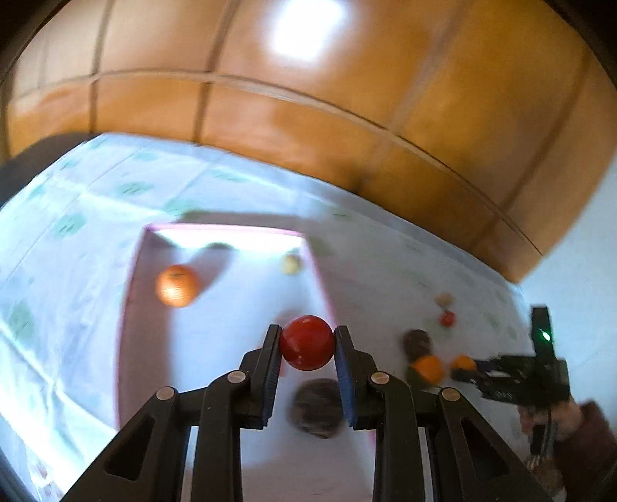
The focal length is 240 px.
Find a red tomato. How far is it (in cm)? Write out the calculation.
Position in the image: (307, 340)
Opposite edges: (288, 362), (327, 323)
Apparent size = sqrt((327 - 288)^2 + (362 - 323)^2) = 55 px
Actual size ≈ 2.7 cm
Depth = focal length * actual size / apparent size = 240 * 2.7 / 55 = 11.8 cm
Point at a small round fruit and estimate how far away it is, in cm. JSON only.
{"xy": [178, 285], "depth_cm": 17.8}
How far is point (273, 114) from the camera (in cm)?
38.5
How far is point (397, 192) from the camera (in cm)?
48.5
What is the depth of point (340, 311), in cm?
27.0
